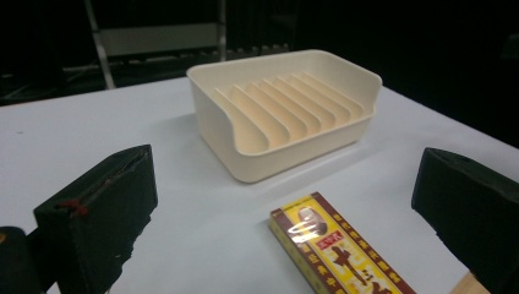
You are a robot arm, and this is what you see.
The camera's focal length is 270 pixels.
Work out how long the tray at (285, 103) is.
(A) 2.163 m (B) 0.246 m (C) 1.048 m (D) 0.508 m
B
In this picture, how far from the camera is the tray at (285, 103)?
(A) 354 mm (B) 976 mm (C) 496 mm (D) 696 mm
A
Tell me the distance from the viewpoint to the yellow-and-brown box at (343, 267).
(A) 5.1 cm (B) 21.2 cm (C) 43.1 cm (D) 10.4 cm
B
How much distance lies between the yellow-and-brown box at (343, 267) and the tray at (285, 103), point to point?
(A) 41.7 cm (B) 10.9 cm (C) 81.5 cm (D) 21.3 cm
D
